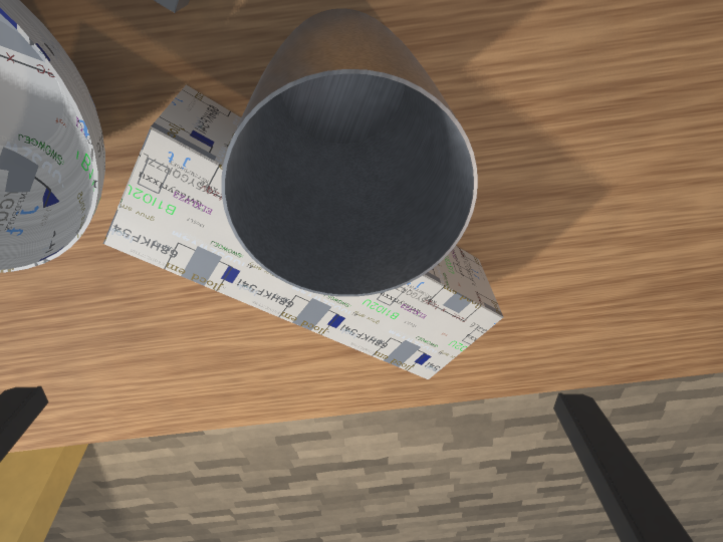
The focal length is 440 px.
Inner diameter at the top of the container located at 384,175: 3.1 inches
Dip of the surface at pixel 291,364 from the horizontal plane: 0°
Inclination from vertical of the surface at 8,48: 90°
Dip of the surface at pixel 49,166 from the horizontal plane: 45°
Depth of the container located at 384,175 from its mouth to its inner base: 5.1 inches
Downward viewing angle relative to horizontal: 51°
